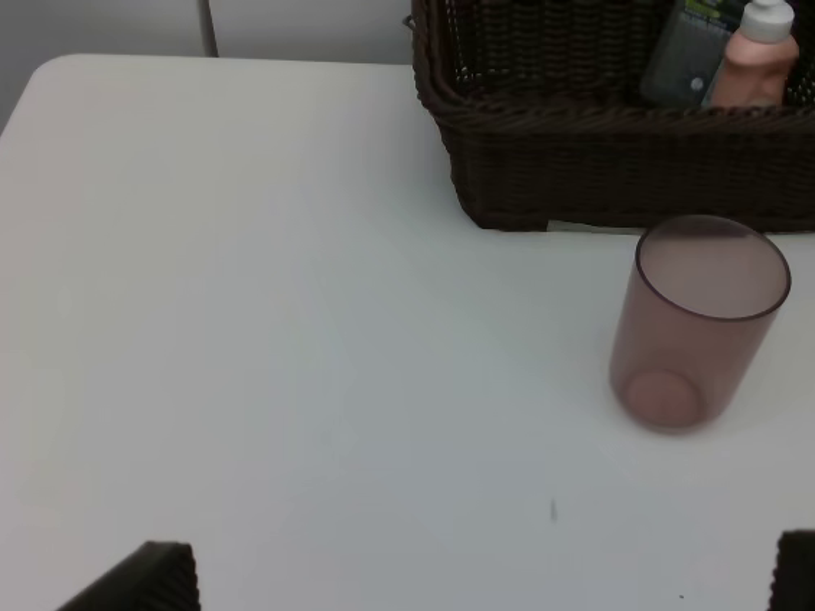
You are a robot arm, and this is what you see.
**How far left/right must the TCP travel to sit in line with the mauve cup at pixel (697, 324)? A rough figure will do.**
Right 0.10 m.

**How far must the end effector move forward until its tips are level with the mauve cup at pixel (697, 324)? A rough figure will do.**
0.25 m.

